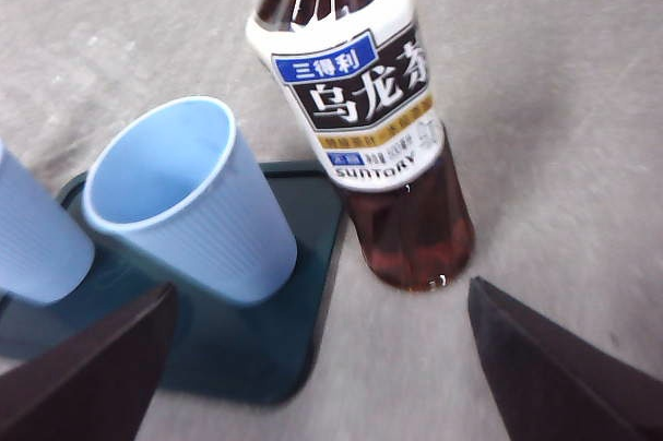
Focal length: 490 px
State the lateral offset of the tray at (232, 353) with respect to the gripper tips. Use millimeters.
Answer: 52 millimeters to the left.
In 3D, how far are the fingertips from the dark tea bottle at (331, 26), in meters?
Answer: Roughly 0.081 meters.
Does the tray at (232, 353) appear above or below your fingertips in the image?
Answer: Below.
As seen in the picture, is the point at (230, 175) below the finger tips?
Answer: No.
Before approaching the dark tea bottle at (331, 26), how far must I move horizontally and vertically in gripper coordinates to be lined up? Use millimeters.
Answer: 2 millimeters to the right, 61 millimeters up.
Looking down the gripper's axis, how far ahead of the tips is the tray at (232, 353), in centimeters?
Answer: Roughly 12.3 centimeters.
